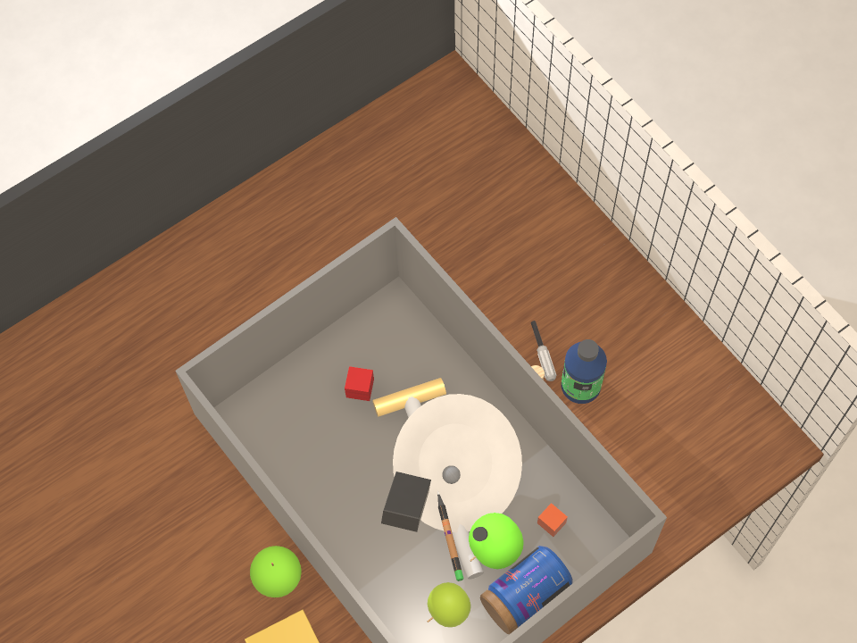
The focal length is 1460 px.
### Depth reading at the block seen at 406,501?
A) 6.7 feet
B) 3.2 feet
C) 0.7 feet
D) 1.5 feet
A)

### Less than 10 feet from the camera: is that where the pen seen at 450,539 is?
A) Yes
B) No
A)

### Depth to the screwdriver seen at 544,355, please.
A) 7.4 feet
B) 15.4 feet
A)

